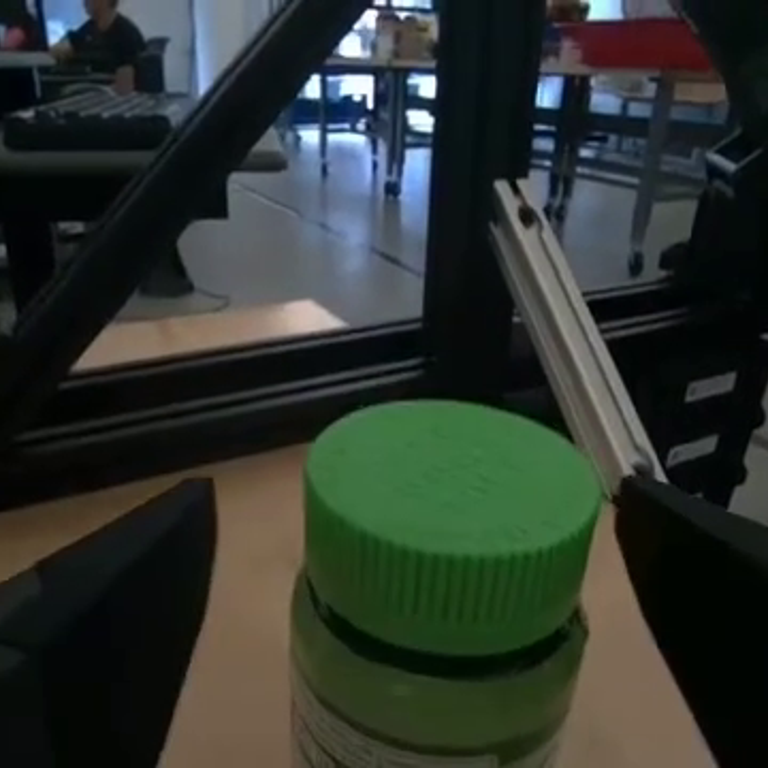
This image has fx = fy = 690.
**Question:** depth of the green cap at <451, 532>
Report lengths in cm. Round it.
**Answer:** 9 centimetres.

